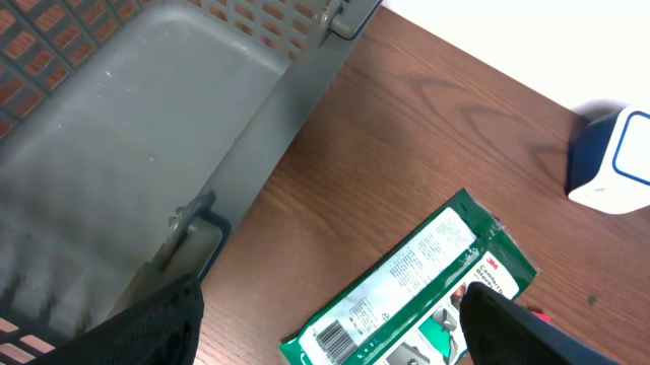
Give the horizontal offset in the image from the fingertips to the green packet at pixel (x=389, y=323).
right: 6.7 centimetres

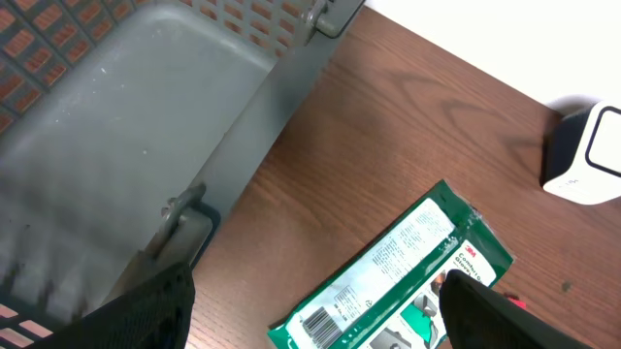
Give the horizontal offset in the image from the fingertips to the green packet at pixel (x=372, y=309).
right: 6.7 centimetres

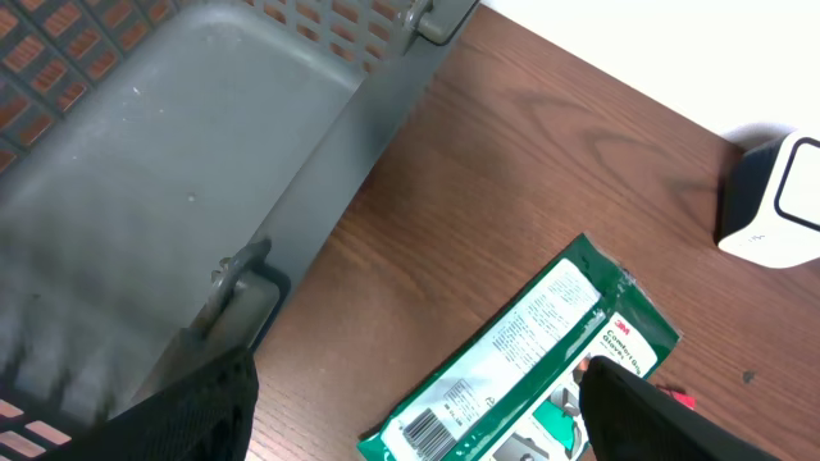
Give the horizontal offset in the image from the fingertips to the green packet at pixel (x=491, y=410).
right: 6.7 centimetres

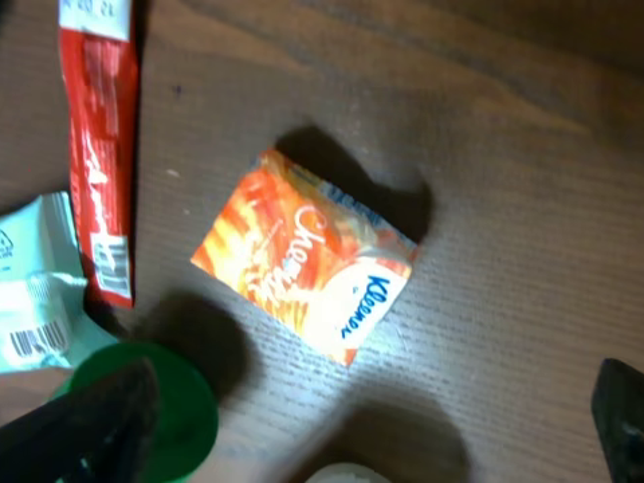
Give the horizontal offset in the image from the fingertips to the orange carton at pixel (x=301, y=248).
left: 2.5 centimetres

